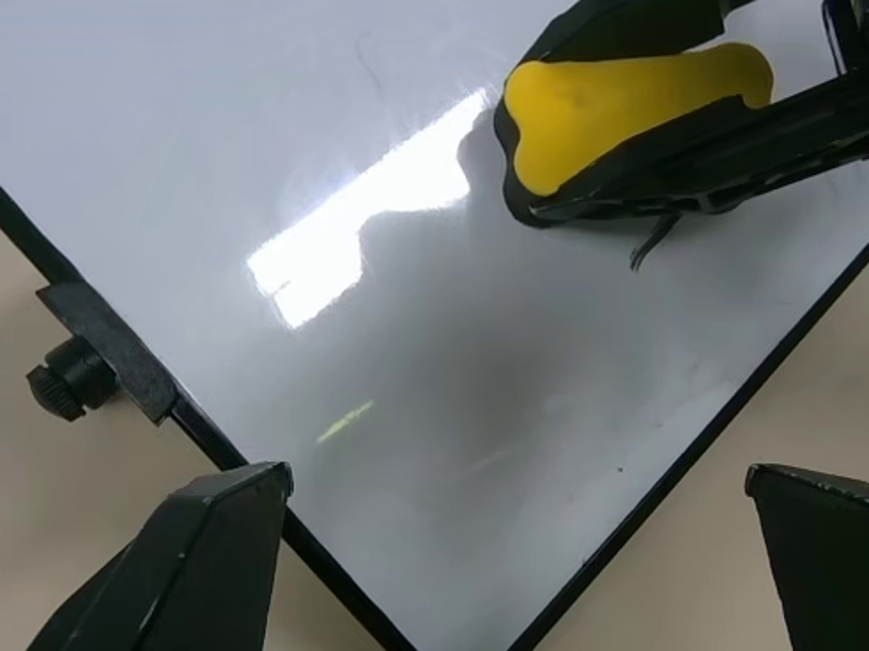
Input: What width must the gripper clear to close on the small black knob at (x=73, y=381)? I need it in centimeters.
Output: Close to 1.4 cm.
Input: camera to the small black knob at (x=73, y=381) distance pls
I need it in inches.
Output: Maybe 5.1 in.
